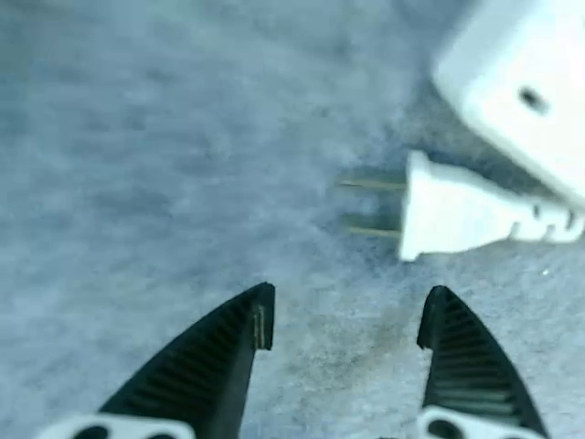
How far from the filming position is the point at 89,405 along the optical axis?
0.164m

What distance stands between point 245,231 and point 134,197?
0.103 ft

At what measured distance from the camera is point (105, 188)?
10.8cm

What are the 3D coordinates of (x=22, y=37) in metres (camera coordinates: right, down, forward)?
(-0.059, -0.039, 0.086)

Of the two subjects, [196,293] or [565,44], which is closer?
[565,44]

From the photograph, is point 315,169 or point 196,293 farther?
point 196,293

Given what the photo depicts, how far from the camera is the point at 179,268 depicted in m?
0.128

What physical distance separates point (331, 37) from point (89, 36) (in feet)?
0.169

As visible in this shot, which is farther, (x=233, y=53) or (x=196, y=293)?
(x=196, y=293)

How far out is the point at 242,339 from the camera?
0.104m

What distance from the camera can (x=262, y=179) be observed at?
111 mm

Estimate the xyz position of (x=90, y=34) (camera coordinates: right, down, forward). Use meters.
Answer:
(-0.045, -0.039, 0.087)

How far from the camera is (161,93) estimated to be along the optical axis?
3.75 inches

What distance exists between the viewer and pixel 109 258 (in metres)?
0.123

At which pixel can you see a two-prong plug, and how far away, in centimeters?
(447, 210), 10.0 centimeters

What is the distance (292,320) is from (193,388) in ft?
0.190

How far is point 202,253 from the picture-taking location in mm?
125

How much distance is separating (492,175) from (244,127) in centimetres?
6.6
